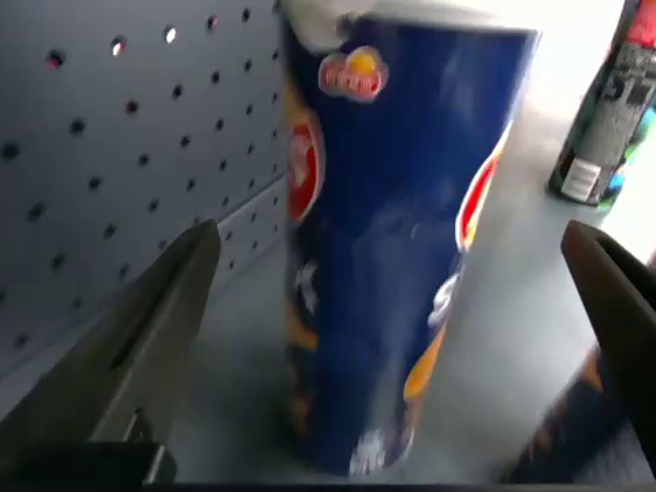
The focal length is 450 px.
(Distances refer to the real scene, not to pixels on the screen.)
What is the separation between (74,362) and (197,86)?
0.179m

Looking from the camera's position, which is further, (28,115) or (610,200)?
(610,200)

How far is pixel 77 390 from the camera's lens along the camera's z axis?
7.7cm

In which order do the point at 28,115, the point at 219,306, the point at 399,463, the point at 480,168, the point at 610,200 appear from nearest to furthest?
the point at 480,168 < the point at 28,115 < the point at 399,463 < the point at 219,306 < the point at 610,200

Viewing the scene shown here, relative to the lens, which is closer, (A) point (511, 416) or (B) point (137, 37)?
(B) point (137, 37)

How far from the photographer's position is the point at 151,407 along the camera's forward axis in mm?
88

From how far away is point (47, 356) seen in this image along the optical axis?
8.57 inches

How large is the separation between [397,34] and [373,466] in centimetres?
18.1

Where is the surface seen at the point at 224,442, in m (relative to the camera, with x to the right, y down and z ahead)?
(-0.054, 0.104, 0.242)

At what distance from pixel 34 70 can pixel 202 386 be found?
17.8 cm

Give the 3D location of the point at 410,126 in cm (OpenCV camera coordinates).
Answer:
(1.8, -2.7, 9.9)

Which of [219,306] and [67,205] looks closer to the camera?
[67,205]

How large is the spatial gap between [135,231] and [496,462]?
22.2 centimetres

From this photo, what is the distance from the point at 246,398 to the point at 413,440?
0.318ft

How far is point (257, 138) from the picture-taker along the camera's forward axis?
11.29 inches

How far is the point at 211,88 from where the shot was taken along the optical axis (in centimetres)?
23.7

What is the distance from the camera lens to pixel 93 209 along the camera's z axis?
20.9 cm

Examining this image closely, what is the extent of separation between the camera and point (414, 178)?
0.107 meters

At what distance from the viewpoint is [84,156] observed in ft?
0.633

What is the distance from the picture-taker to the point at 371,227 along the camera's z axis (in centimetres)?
11.8

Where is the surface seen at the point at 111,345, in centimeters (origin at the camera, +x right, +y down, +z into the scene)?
(-4.0, 1.8, 8.6)

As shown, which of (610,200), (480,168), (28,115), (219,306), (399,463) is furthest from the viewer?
(610,200)

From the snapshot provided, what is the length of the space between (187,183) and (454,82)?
188 mm
